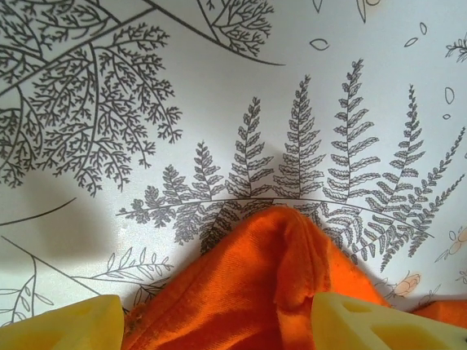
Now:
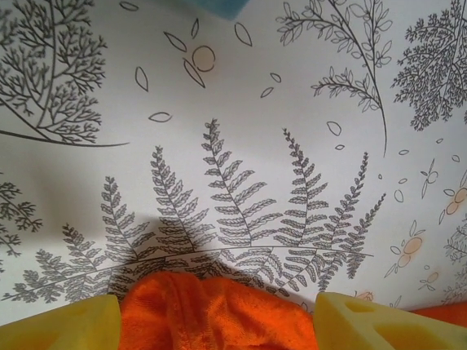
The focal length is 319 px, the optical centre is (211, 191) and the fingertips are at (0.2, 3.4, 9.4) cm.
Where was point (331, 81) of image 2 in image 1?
[463, 44]
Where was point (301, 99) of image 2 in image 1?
[434, 58]
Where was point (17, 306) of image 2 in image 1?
[128, 225]
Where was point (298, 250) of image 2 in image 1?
[380, 217]
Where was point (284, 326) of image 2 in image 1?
[352, 291]
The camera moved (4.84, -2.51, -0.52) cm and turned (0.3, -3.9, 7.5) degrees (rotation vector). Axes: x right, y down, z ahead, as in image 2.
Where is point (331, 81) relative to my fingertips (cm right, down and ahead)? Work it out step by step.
Match in image 1: (463, 44)
Lens distortion: small
With the camera's turn undone = (463, 44) rotated by (-0.3, 3.9, -7.5) degrees = (476, 3)
Parallax in x = 476 - 331 = 145 px
Pixels from centre = 476 - 211 = 265 px
Depth = (focal length * move right - pixels from centre * move ahead) / parallax = (319 * 4.84 - 265 * (-0.52)) / 145 = (1543.96 - (-137.8)) / 145 = 1681.76 / 145 = 11.6 cm
Right of the camera = (x - centre x) * depth / focal length = (331 - 211) * 11.6 / 319 = 4.4 cm
Down from the camera = (y - centre y) * depth / focal length = (81 - 191) * 11.6 / 319 = -4.0 cm
Offset = (right, down, depth) - fingertips = (4.4, -4.0, 11.6) - (0.2, 3.4, 9.4) = (4.2, -7.4, 2.2) cm
Between the fingers? no
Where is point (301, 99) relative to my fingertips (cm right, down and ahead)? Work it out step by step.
Match in image 1: (434, 58)
Lens distortion: small
With the camera's turn undone = (434, 58) rotated by (-0.3, 3.9, -7.5) degrees = (447, 23)
Parallax in x = 447 - 301 = 146 px
Pixels from centre = 447 - 211 = 236 px
Depth = (focal length * move right - pixels from centre * move ahead) / parallax = (319 * 4.84 - 236 * (-0.52)) / 146 = (1543.96 - (-122.72)) / 146 = 1666.68 / 146 = 11.4 cm
Right of the camera = (x - centre x) * depth / focal length = (301 - 211) * 11.4 / 319 = 3.2 cm
Down from the camera = (y - centre y) * depth / focal length = (99 - 191) * 11.4 / 319 = -3.3 cm
Offset = (right, down, depth) - fingertips = (3.2, -3.3, 11.4) - (0.2, 3.4, 9.4) = (3.0, -6.7, 2.0) cm
Between the fingers? no
